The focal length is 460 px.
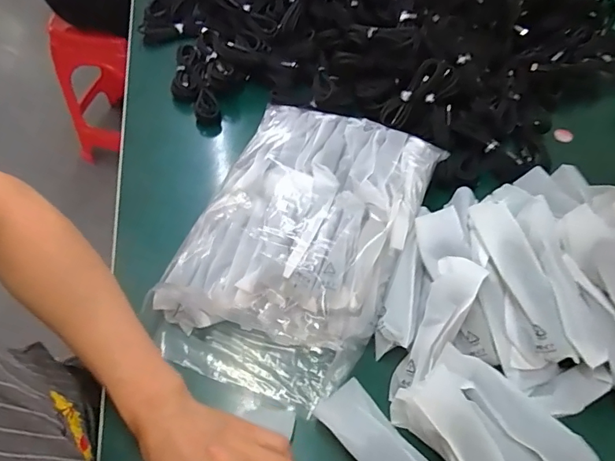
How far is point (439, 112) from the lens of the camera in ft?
1.903

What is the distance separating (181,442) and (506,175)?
0.463m

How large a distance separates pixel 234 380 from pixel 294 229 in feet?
0.484

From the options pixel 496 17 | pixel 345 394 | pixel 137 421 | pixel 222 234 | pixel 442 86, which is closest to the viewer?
pixel 137 421

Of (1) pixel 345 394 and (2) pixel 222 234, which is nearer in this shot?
(1) pixel 345 394

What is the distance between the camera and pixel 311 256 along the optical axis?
16.13 inches

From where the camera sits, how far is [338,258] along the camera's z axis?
410 mm

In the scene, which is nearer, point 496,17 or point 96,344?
point 96,344

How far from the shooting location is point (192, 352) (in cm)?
42.7

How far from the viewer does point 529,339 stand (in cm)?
40.3

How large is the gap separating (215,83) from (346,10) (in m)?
0.221

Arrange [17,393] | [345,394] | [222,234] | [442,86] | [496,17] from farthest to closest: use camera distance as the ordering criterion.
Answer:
[496,17] → [442,86] → [222,234] → [345,394] → [17,393]

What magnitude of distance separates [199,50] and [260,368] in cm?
47.9

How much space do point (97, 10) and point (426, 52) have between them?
94.9cm

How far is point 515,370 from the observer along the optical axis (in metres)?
0.409

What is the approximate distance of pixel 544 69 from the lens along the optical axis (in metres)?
0.654

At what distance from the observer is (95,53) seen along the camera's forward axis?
1301mm

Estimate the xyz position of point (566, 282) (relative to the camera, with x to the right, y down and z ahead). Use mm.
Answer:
(237, 47, 414)

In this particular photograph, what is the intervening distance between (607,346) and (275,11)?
60.6 centimetres

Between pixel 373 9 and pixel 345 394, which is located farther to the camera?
pixel 373 9

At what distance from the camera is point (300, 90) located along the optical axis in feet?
2.144

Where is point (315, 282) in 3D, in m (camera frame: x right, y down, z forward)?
(0.007, 0.046, 0.399)

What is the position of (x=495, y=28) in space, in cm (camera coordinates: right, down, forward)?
(27.8, -29.9, 67.2)
